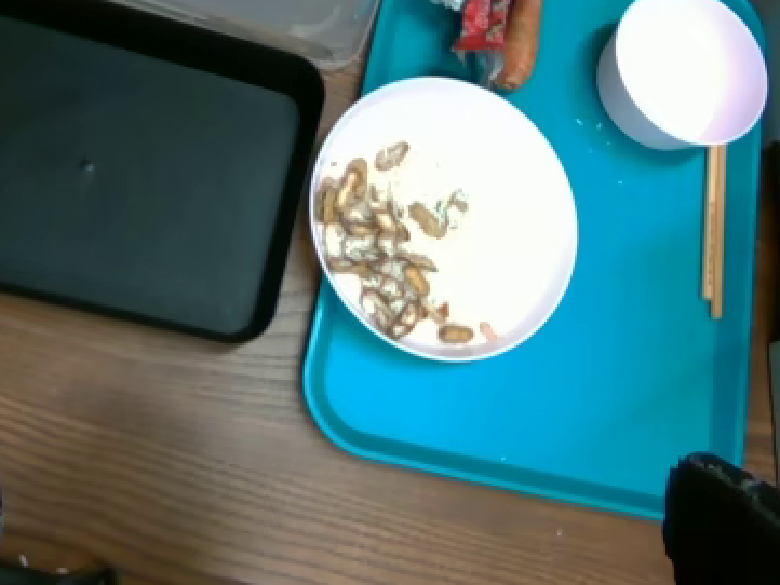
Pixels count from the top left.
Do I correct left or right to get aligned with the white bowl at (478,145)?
In this image, the white bowl at (478,145) sits on the gripper's right.

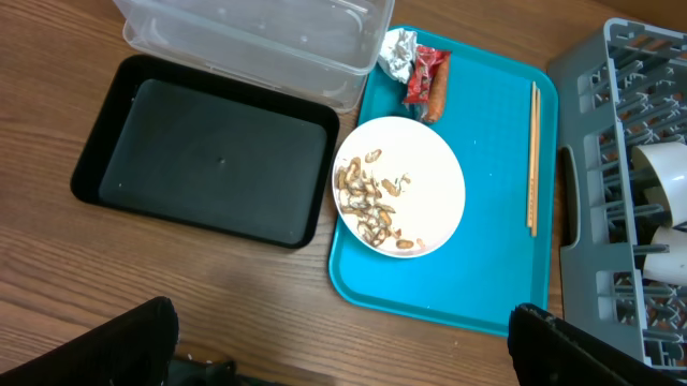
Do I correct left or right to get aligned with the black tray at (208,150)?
In this image, the black tray at (208,150) sits on the gripper's left.

